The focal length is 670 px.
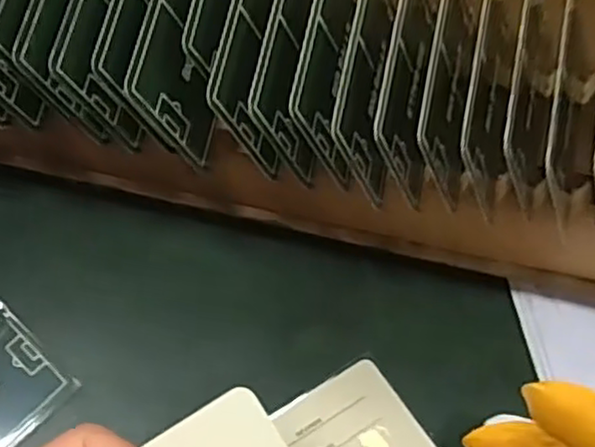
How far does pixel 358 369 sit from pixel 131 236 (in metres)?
0.132

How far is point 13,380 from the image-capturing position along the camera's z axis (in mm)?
284

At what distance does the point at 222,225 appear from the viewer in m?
0.345

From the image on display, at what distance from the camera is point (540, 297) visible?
0.338 metres

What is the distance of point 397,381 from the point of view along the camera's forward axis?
314mm

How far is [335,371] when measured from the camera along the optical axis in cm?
31.3

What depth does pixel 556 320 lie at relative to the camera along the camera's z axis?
0.335m

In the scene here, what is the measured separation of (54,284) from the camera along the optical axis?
1.059 feet

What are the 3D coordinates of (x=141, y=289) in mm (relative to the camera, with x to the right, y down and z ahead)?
(-79, 33, 329)

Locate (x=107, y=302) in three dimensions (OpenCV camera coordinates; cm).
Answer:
(-9.5, 3.9, 32.2)

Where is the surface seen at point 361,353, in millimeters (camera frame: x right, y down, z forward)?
(28, 62, 318)

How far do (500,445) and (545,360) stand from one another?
13.3 cm

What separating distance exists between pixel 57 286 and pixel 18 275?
0.021 meters

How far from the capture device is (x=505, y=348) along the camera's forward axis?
0.329 metres

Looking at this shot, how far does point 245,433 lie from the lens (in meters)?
0.177
